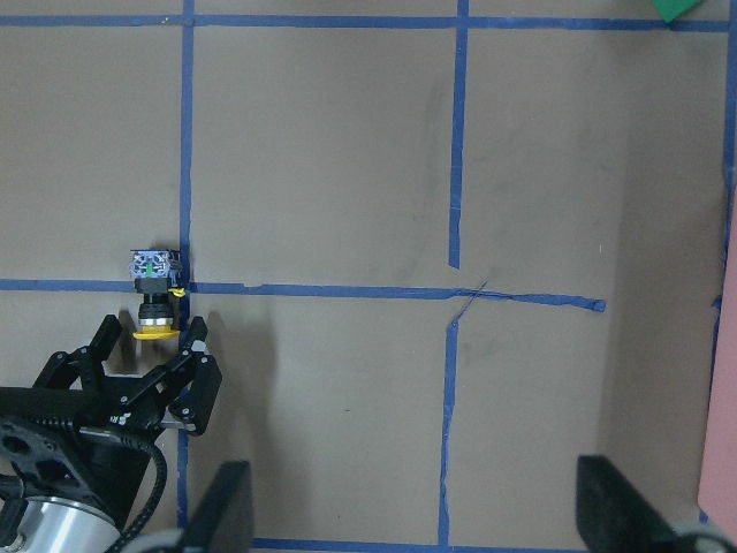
camera range gap point (673,407) over point (74,460) - 5.8 inches.
spatial distance point (486,391) to point (46,241) - 16.6 inches.
point (486,391) camera range - 18.9 inches.
true distance point (74,460) to point (527,424) - 14.1 inches.
point (76,311) distance from lens - 19.2 inches.
measured depth of point (527,424) - 18.9 inches.
point (506,141) to point (673,407) dist - 11.0 inches.
